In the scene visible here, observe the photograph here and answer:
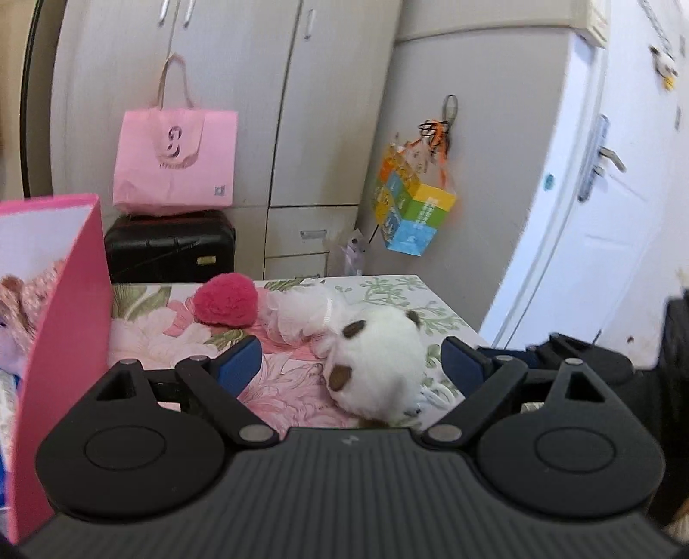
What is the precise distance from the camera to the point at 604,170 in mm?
553

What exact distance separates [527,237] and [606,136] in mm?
358

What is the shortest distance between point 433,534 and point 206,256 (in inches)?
31.02

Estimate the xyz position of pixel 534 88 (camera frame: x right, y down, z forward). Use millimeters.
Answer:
(393, -374, 518)

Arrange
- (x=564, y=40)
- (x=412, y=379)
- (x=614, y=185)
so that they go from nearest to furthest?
(x=412, y=379) < (x=564, y=40) < (x=614, y=185)

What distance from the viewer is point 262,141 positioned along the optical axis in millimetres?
888

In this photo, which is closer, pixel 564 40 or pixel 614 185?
pixel 564 40

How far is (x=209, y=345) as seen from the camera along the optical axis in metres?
0.256

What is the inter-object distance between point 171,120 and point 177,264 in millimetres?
369

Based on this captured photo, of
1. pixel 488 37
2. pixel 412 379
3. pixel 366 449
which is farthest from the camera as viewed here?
pixel 488 37

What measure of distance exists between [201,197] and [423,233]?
22.15 inches

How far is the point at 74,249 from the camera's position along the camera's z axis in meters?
0.152

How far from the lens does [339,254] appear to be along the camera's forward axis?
119.0 cm

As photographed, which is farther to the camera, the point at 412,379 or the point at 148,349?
the point at 148,349

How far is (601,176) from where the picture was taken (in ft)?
2.001

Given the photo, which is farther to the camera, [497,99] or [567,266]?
[567,266]

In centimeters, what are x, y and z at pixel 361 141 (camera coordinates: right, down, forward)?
(4.9, -42.8, 105.5)

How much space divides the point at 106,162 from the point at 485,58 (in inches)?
40.87

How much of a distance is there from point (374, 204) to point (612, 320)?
1.226 m

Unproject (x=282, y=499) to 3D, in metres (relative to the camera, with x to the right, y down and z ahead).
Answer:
(-0.011, 0.039, 0.043)

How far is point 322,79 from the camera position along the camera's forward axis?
34.32 inches

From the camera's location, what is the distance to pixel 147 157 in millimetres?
647

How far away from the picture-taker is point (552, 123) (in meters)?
0.496
